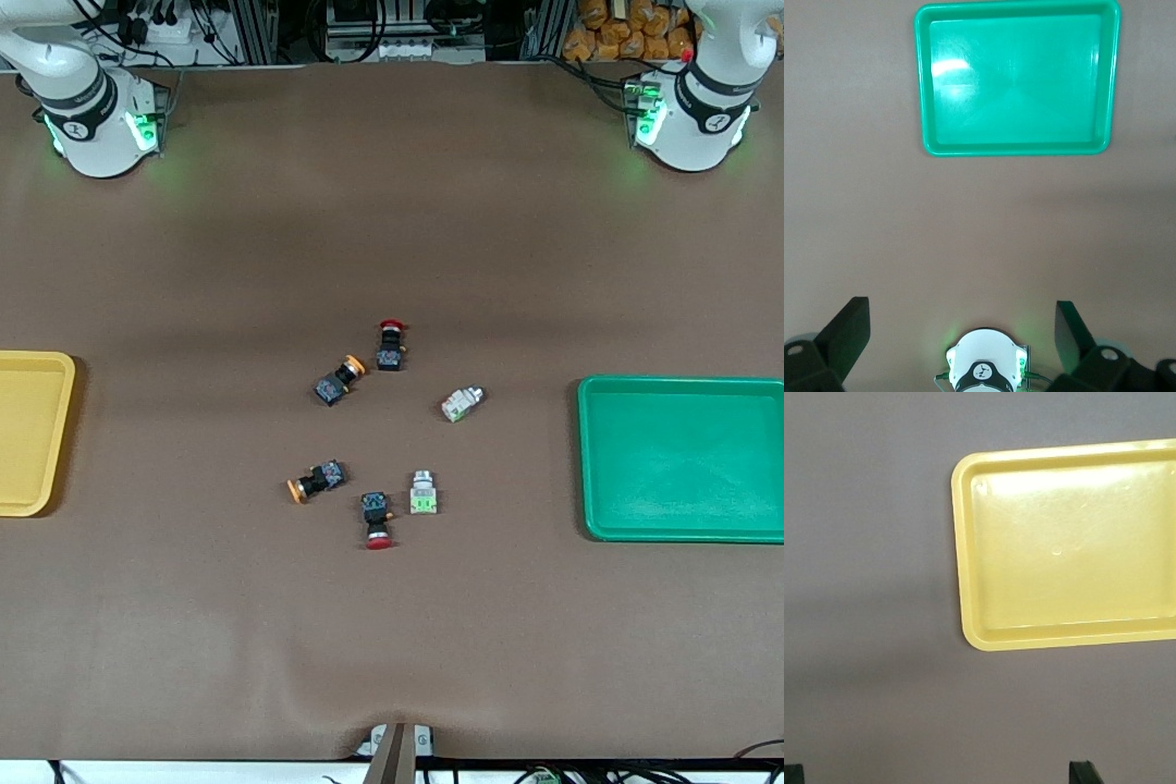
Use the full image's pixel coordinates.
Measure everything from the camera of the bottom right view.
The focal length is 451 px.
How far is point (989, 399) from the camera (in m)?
0.581
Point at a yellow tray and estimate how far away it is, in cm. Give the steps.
Position in the image: (1081, 637)
Opposite edges: (1078, 446), (1092, 644)
Apparent span = sqrt((1092 - 1078)^2 + (644 - 446)^2) = 198 px
Actual span: about 26.3 cm
Distance from the camera = focal length * actual span / apparent span = 451 * 26.3 / 198 = 59.9 cm
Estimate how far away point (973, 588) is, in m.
0.622
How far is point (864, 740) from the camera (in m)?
0.683
